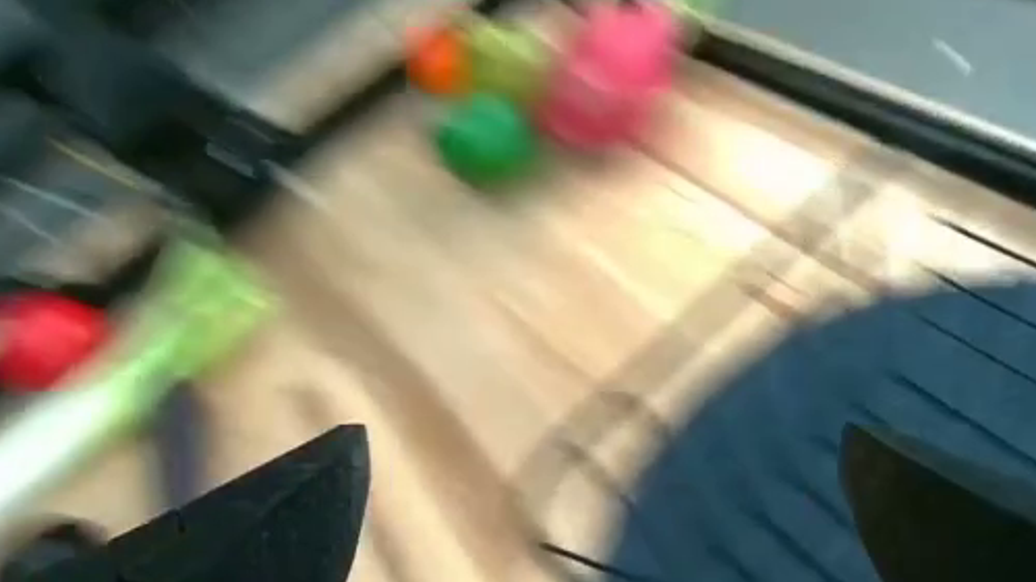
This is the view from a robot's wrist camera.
Which of the red fruit @ (48, 330) or the green fruit @ (485, 135) would a right-to-left scan of the image pass over second?
(A) the red fruit
(B) the green fruit
Answer: (A) the red fruit
Relative to the red fruit @ (48, 330), is steering to the right a move away from or toward it?
(A) toward
(B) away from
Answer: (B) away from
Viewing this photo on a small screen that starts at the top and scrolls down, which of the red fruit @ (48, 330) or the green fruit @ (485, 135) comes into view first?
(A) the green fruit
(B) the red fruit
Answer: (A) the green fruit
